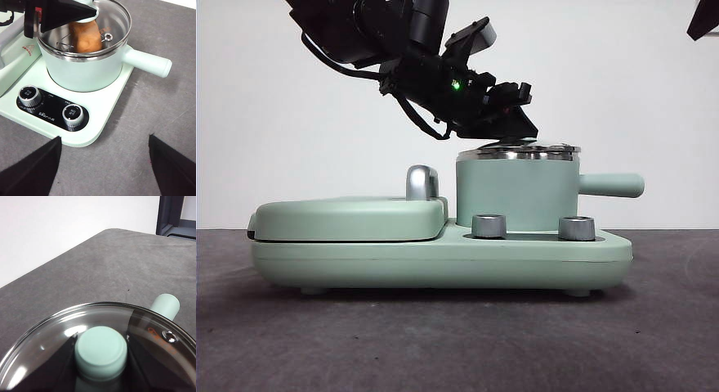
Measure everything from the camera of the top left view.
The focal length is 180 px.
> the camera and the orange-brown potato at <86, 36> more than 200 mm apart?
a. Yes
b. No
a
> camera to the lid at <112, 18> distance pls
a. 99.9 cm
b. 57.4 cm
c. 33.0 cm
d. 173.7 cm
c
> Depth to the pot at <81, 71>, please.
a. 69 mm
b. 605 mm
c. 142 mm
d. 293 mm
d
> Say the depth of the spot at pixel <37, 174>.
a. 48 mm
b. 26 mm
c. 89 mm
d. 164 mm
c
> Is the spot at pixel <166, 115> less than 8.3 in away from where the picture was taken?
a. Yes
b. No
b
